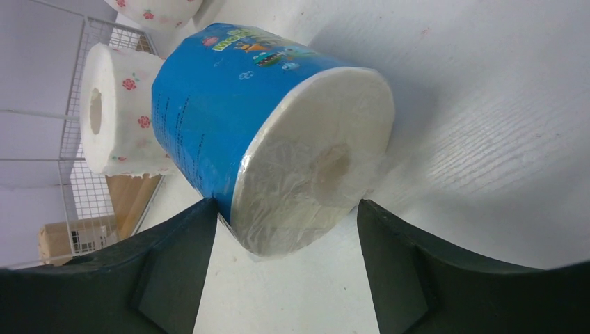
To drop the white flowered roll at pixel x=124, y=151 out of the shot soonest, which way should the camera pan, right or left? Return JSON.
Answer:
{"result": "right"}
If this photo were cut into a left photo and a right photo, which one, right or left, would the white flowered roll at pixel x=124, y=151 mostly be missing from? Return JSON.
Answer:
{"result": "right"}
